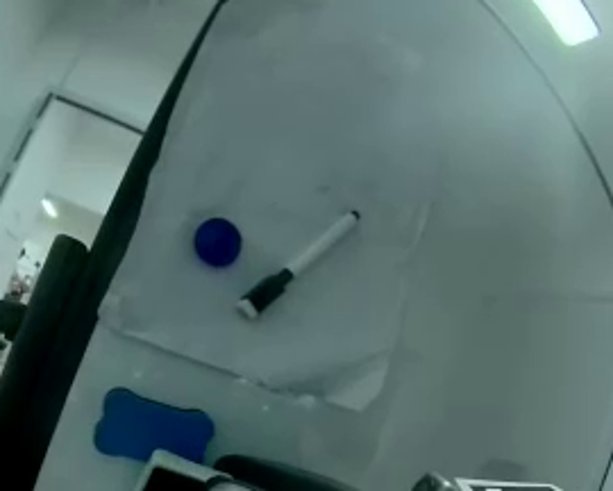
Let me know the depth of pixel (291,223). Spell it out. Two hundred forty-three millimetres
Let me know the depth of pixel (398,387). Spell it out. Two hundred seventy-nine millimetres
Let me know the depth of pixel (316,262). Spell it out. Two hundred fifty-one millimetres
Let me know the depth of pixel (409,335). Spell it out. Two hundred ninety-two millimetres
Let me know the depth of pixel (441,410). Spell it out. Three hundred eight millimetres
Let me know the depth of pixel (255,296). Spell it out. Two hundred fourteen millimetres
